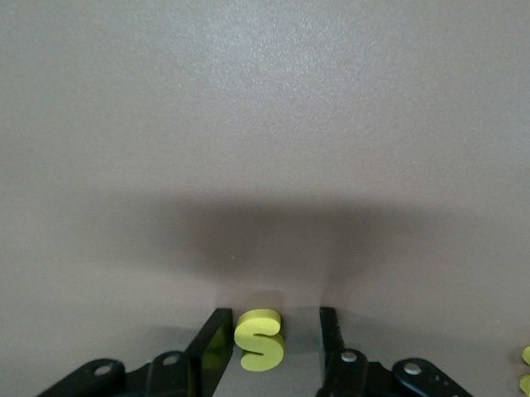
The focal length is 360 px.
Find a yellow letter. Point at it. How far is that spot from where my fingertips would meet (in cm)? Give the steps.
Where the fingertips would meet: pixel (273, 328), depth: about 16.4 cm
Yellow letter: pixel (259, 340), depth: about 14.7 cm
Ahead = object depth - fingertip depth = 14.7 - 16.4 = -1.7 cm
Right of the fingertips: about -0.5 cm
Down from the fingertips: about -0.1 cm
Straight-line distance = sqrt(ahead^2 + right^2 + down^2) = sqrt((-1.7)^2 + (-0.5)^2 + (-0.1)^2) = 1.8 cm
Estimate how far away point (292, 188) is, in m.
0.14
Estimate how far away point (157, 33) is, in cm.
13.4
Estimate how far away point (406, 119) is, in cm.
14.1
